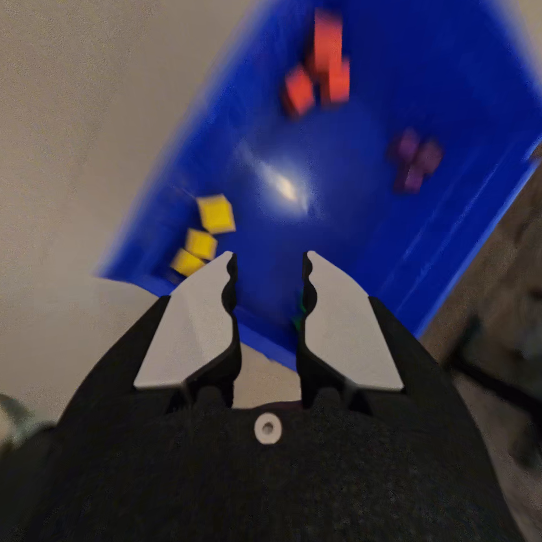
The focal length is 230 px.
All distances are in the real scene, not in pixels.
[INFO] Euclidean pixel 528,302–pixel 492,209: 185.1 cm
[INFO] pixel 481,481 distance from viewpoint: 4.5 cm
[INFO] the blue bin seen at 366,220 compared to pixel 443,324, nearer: the blue bin seen at 366,220
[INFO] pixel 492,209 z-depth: 18.7 cm
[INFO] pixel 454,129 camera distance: 22.2 cm
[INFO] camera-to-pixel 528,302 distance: 138.8 cm
